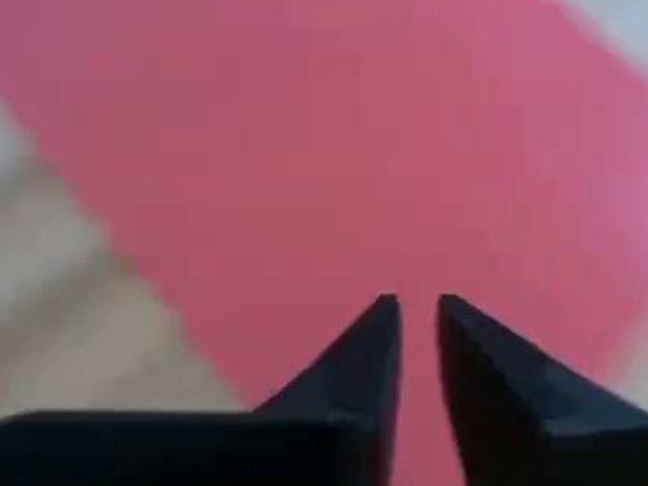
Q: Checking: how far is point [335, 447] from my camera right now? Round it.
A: 3 cm or so.
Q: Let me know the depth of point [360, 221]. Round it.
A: Approximately 21 cm.
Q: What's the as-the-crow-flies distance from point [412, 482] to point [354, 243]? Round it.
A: approx 9 cm
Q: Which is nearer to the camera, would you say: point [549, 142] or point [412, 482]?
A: Point [412, 482], I think.
